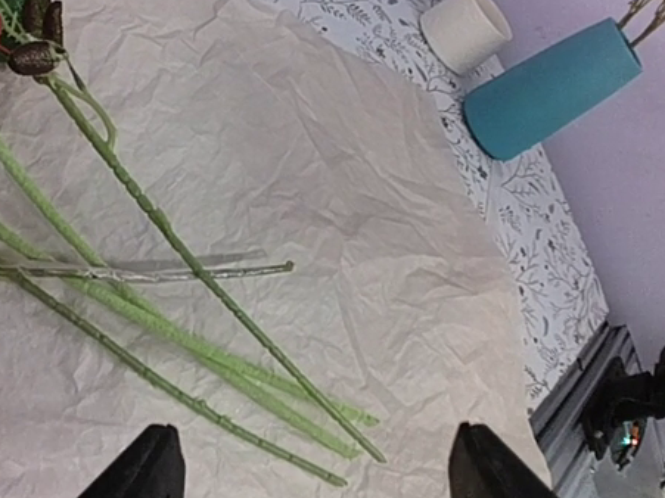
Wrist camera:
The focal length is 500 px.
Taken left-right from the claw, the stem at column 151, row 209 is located 83 mm to the left.
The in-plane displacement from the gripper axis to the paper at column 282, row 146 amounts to 25 mm to the left and 35 mm down.
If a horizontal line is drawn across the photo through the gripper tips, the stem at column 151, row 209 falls above it.
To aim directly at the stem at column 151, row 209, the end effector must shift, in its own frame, down.
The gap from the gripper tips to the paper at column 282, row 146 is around 278 mm.
